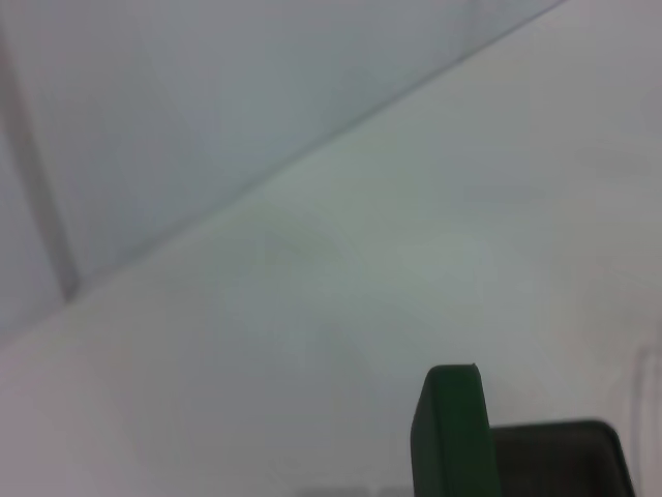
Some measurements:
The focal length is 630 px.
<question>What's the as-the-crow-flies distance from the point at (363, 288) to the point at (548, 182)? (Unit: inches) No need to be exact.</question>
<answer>7</answer>
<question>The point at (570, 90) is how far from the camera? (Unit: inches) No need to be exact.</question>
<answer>22</answer>
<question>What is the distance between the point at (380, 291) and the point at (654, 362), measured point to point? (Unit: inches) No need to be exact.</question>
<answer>6</answer>
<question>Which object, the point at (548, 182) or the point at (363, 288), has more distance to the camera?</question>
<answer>point at (548, 182)</answer>
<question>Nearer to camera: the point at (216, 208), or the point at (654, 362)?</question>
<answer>point at (654, 362)</answer>
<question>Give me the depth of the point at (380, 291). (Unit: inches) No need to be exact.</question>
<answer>16</answer>
